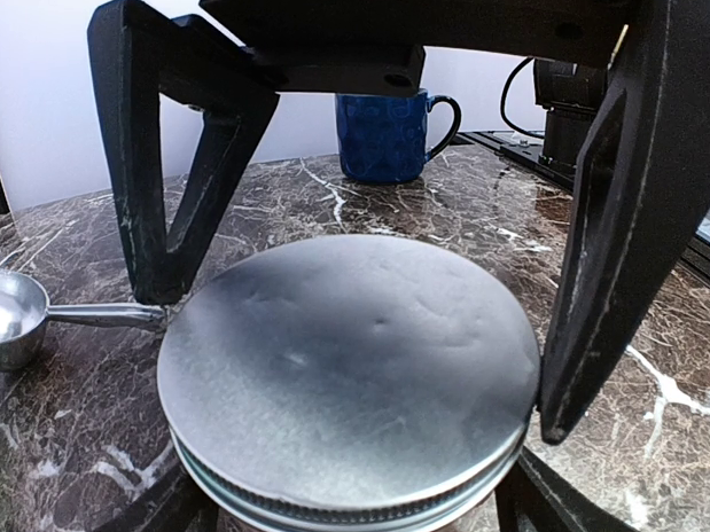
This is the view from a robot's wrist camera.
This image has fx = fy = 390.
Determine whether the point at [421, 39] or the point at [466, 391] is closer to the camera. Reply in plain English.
The point at [466, 391] is nearer.
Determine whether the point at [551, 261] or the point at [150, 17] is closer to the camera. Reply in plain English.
The point at [150, 17] is nearer.
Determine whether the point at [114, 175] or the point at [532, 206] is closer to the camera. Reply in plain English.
The point at [114, 175] is nearer.
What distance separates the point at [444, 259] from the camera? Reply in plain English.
Estimated at 9.6 cm.
